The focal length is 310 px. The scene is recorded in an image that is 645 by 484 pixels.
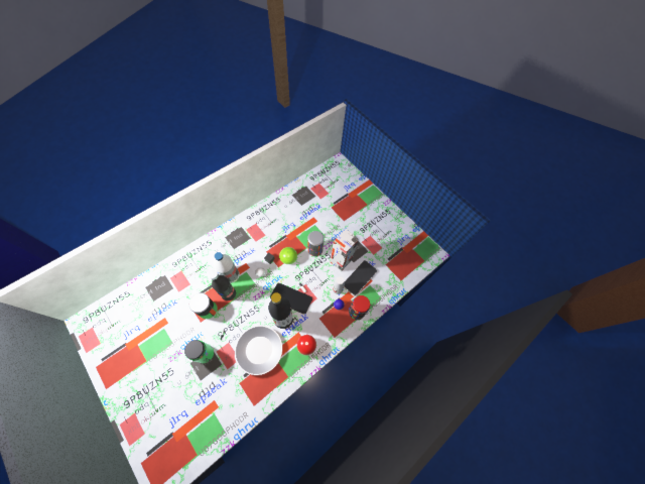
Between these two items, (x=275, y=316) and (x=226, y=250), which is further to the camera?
(x=226, y=250)

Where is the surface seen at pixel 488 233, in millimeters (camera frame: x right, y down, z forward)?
(1304, -67, 2411)

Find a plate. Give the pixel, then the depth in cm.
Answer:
[258, 350], 114.6 cm

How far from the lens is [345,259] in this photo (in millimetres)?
1194

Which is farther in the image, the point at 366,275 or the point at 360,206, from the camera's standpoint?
the point at 360,206

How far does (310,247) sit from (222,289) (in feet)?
1.24

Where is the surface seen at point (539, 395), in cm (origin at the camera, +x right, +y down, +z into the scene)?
(135.1, 95.6, 190.7)

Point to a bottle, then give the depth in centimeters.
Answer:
(222, 285), 109.4 centimeters

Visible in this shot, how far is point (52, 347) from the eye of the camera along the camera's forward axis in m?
1.01

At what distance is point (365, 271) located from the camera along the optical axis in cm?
129.9

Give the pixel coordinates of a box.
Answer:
(344, 250)

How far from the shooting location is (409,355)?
198.1 cm

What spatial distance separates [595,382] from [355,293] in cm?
187.9

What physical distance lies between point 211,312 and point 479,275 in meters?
1.91

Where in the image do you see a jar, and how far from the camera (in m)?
[359,308], 1.105 m

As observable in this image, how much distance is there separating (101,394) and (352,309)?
0.93m

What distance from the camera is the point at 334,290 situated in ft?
4.07

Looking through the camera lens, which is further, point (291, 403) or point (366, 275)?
point (291, 403)

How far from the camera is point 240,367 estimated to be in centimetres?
109.9

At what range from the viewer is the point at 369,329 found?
204.5 centimetres

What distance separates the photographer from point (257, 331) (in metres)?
1.17
